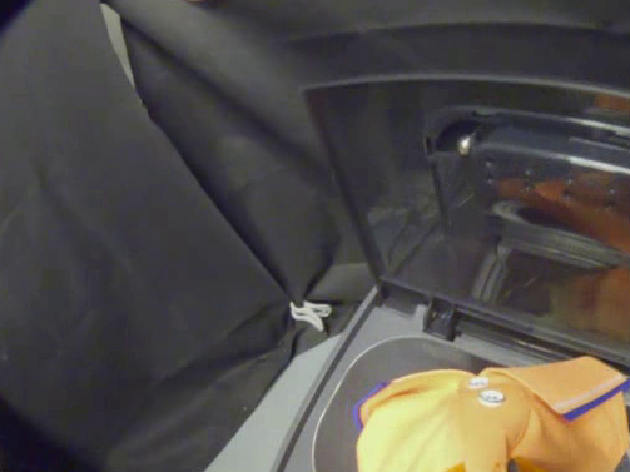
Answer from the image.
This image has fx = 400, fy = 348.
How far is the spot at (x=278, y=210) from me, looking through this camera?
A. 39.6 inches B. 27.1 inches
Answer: A. 39.6 inches
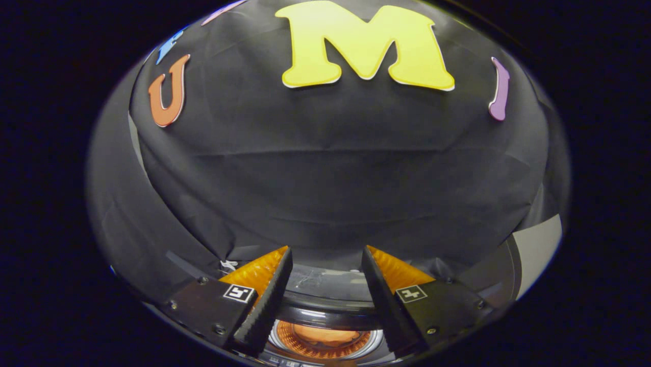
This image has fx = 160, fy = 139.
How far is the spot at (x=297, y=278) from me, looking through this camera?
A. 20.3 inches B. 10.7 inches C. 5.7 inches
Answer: B. 10.7 inches
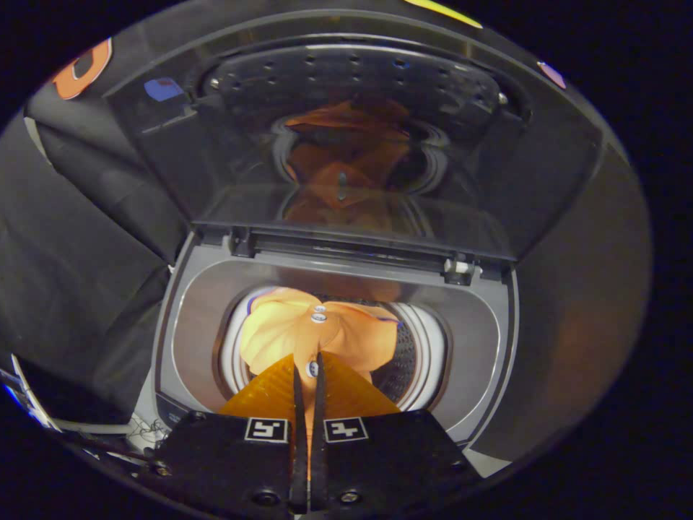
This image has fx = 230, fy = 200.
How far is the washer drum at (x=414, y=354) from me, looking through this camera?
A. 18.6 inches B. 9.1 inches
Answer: B. 9.1 inches
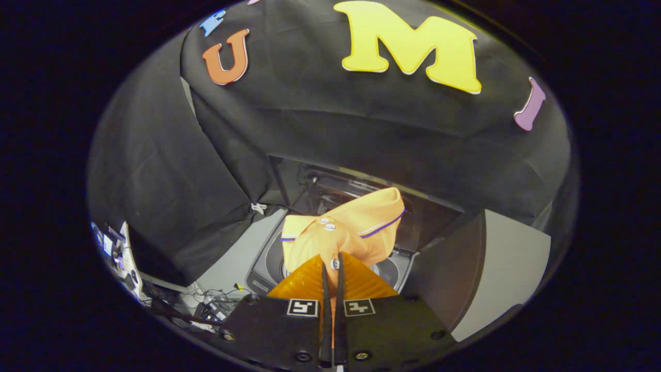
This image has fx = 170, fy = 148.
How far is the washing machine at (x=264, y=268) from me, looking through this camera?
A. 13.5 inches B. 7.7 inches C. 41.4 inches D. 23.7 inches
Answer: A. 13.5 inches
